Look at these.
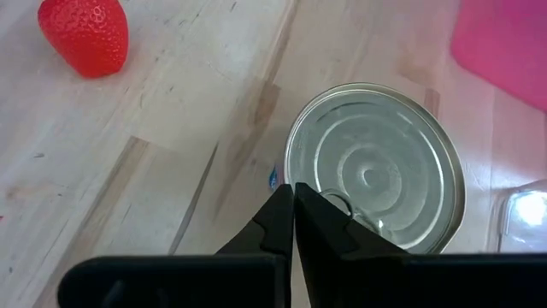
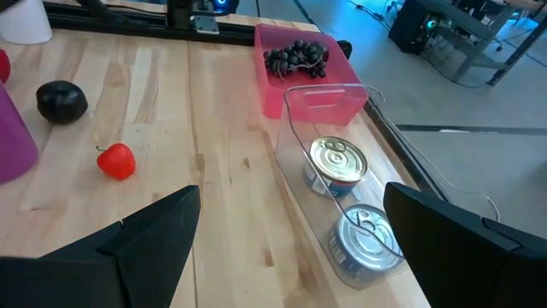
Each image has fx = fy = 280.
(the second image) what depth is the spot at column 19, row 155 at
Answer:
roughly 30.6 centimetres
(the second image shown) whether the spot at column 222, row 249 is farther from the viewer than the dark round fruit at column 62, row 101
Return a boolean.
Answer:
false
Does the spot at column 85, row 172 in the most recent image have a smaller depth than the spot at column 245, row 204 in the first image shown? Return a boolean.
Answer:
false
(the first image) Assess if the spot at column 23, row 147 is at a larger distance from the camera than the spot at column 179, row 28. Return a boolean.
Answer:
false
